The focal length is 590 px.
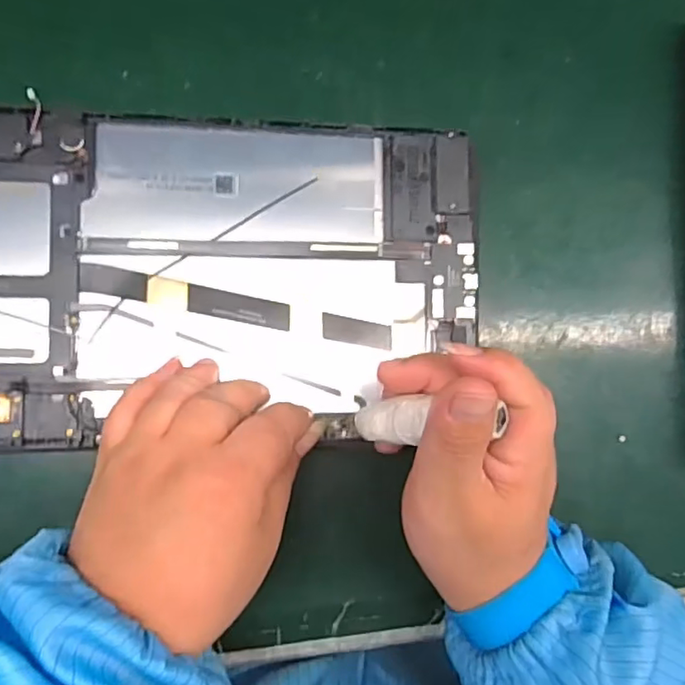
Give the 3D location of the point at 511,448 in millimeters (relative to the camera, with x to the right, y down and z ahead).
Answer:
(62, 39, 206)

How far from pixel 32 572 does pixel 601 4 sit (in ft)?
1.264

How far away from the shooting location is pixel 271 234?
282 mm

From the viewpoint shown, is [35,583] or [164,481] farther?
[164,481]

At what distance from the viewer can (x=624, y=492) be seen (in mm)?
309

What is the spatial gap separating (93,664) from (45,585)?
0.096 ft

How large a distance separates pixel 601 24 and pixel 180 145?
0.239 metres

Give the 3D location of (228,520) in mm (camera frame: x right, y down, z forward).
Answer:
(-40, 64, 209)

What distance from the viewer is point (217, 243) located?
0.281m

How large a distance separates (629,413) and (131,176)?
11.02 inches

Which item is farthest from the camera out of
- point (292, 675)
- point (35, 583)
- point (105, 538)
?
point (292, 675)

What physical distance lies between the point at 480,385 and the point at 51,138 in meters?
0.222

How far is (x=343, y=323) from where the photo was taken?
282mm

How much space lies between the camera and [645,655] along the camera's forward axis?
0.212m

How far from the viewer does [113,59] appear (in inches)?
12.18

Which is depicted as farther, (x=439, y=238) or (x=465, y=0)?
(x=465, y=0)

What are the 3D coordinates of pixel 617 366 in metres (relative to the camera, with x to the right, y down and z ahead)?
(0.152, 0.014, 0.313)

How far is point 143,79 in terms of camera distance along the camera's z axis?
30.9cm

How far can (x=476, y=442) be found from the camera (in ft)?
0.642

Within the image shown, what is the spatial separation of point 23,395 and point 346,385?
0.141 metres

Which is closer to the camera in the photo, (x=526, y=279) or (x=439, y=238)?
(x=439, y=238)

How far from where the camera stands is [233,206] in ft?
0.929

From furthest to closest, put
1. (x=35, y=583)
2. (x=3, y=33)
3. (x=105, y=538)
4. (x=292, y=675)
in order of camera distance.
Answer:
1. (x=3, y=33)
2. (x=292, y=675)
3. (x=105, y=538)
4. (x=35, y=583)
